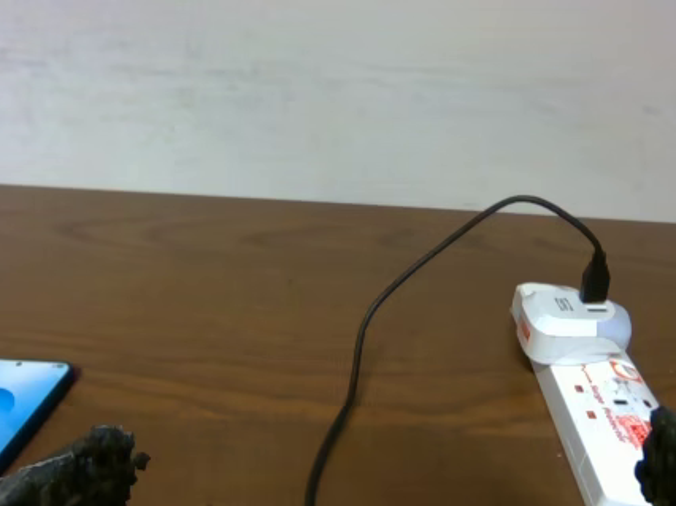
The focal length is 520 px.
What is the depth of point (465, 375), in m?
0.359
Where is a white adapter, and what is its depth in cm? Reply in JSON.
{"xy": [573, 333], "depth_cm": 34.0}
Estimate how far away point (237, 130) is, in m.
0.582
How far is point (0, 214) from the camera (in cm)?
53.5
